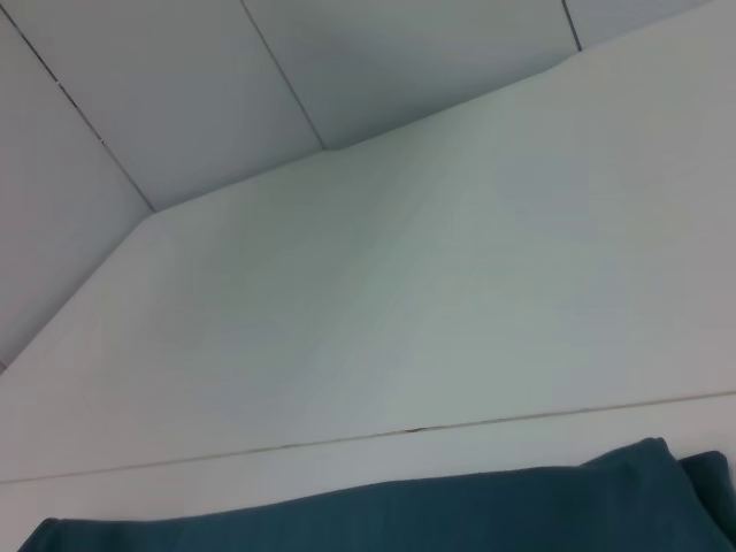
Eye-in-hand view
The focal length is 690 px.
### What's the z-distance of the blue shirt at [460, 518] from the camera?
353 millimetres from the camera.

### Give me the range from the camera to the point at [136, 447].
I'd estimate 630 millimetres.

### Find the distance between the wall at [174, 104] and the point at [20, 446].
About 549 millimetres.

